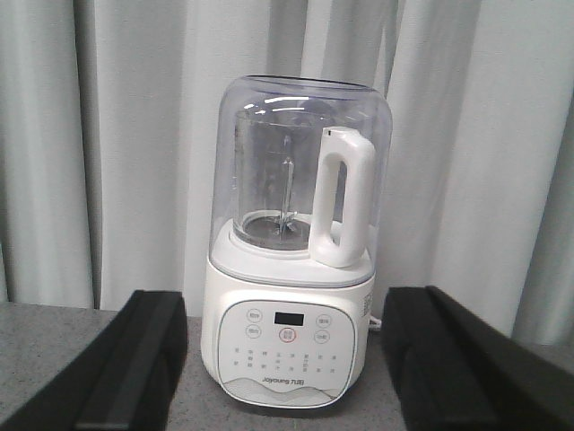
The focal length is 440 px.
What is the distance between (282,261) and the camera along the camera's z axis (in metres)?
0.492

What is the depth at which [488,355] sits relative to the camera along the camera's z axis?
0.077 m

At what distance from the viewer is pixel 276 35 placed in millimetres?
579

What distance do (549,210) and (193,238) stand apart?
0.522 metres

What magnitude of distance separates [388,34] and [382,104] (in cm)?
17.4

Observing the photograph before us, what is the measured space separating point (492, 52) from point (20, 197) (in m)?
0.691

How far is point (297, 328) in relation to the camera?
47.0cm

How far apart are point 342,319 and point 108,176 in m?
0.372

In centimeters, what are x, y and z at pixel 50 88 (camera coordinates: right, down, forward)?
(-30.4, -14.5, 57.8)

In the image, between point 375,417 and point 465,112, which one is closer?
point 375,417

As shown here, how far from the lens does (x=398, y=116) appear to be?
23.71 inches

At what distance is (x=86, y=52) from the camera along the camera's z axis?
23.39 inches

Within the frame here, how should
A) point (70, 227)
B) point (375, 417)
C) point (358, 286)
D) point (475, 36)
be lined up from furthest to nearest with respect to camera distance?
point (70, 227)
point (475, 36)
point (375, 417)
point (358, 286)

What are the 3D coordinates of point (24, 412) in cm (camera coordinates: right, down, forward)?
(-4.0, 3.3, 6.9)

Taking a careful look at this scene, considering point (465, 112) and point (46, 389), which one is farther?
point (465, 112)

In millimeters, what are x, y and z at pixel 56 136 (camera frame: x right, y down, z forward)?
(-308, -87, 599)

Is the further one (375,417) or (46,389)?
(375,417)

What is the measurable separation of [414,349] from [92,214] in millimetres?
650

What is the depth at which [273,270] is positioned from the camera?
47.7 centimetres

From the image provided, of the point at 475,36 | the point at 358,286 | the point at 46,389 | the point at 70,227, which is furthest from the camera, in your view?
the point at 70,227

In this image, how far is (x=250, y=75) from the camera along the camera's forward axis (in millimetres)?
561

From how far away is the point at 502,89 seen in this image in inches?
23.60

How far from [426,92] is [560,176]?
234 mm
